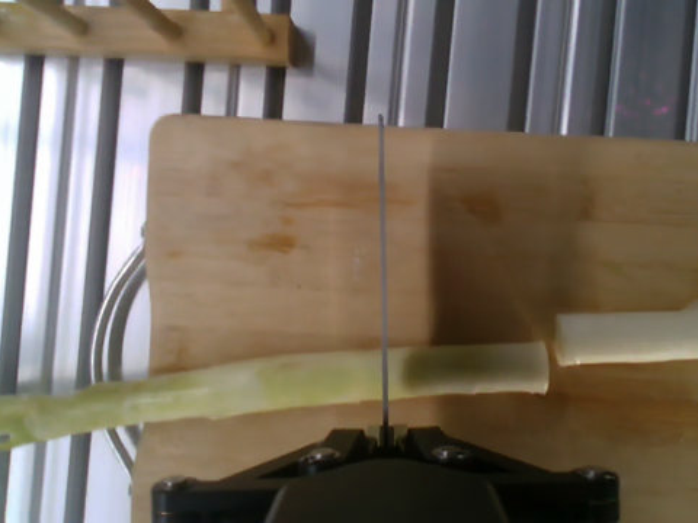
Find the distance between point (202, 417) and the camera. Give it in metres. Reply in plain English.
Point (202, 417) is at a depth of 0.307m.
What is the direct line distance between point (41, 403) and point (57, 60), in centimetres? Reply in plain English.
Going straight from point (41, 403) to point (57, 60) covers 16.4cm.
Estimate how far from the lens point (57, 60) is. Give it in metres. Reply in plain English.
The depth of point (57, 60) is 0.332m.
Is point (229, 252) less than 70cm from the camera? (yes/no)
yes
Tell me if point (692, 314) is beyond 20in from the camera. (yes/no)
no
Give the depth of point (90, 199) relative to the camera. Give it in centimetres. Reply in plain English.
The distance between the lens and point (90, 199) is 33.2cm.
